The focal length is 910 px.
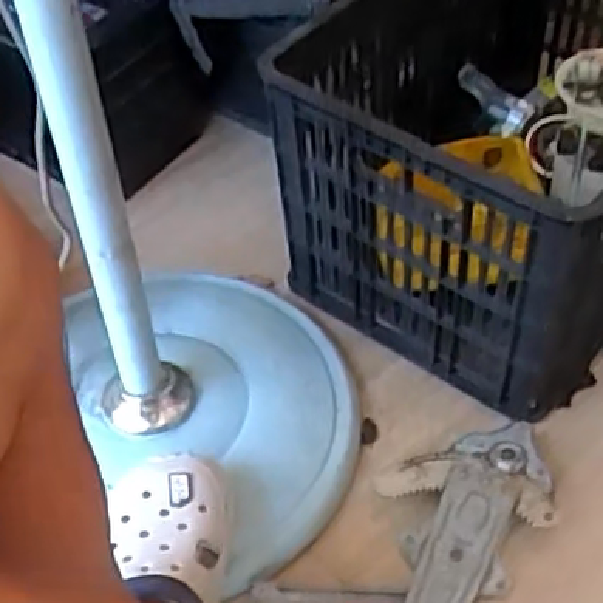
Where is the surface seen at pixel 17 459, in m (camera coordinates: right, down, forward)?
(-0.135, 0.076, 0.433)

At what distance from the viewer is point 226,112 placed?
119.8 centimetres

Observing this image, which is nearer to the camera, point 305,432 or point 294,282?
point 305,432

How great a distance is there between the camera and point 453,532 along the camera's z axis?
0.759 meters

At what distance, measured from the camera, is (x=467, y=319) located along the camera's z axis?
83.2cm

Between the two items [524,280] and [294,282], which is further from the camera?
[294,282]

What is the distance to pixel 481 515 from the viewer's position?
2.523 feet

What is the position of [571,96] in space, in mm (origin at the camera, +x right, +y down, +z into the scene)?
(251, -187, 860)

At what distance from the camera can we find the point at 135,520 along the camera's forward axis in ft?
2.361

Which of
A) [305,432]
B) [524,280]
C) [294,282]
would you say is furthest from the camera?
[294,282]

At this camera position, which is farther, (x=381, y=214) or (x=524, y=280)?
(x=381, y=214)

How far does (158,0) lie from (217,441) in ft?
1.638

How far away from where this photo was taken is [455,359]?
2.958ft

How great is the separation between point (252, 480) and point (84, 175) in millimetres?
311

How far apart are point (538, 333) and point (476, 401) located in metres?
0.128

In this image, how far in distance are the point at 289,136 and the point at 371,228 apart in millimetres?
111

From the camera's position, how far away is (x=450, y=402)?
2.944 ft

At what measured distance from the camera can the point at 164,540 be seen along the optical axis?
70.7 cm

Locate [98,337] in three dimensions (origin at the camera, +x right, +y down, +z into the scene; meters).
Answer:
(-0.204, 0.039, 0.929)

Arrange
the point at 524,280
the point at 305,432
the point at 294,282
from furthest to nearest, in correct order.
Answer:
1. the point at 294,282
2. the point at 305,432
3. the point at 524,280

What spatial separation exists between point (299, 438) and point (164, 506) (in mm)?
157

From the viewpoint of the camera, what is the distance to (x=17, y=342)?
40.1 centimetres

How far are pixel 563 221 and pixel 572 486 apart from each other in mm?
270
